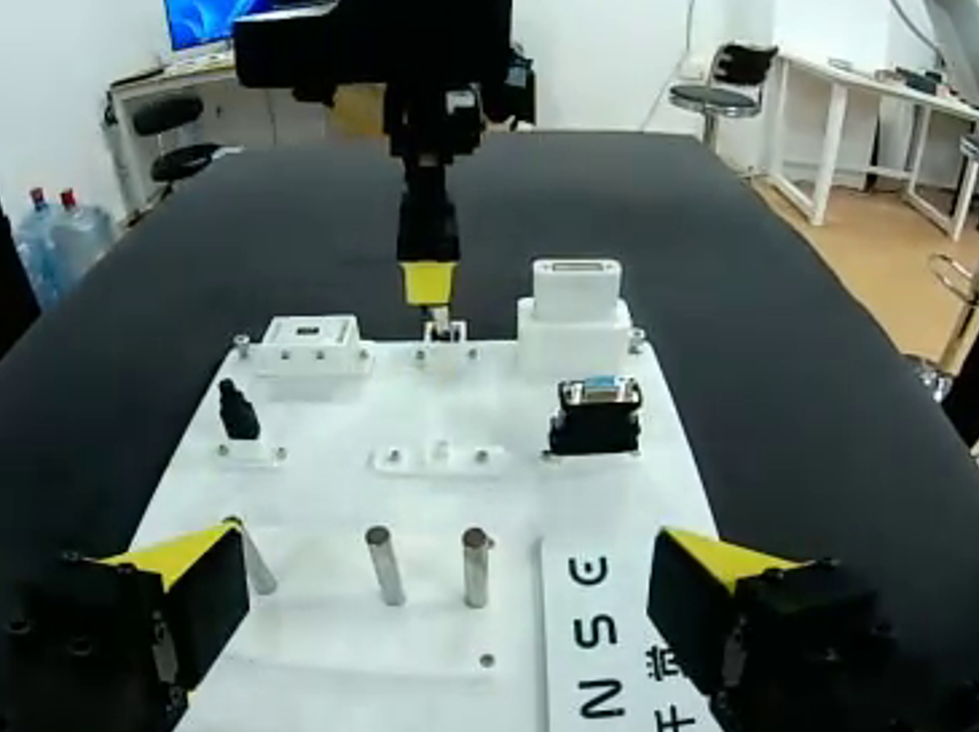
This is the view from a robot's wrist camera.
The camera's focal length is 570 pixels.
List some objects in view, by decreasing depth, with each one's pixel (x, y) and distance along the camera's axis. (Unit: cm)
1. black stool: [156, 119]; 190.4 cm
2. white connector block: [575, 323]; 28.8 cm
3. black plastic part: [240, 422]; 24.6 cm
4. black plastic part: [602, 427]; 23.0 cm
5. metal peg: [379, 540]; 16.8 cm
6. metal peg: [476, 540]; 16.7 cm

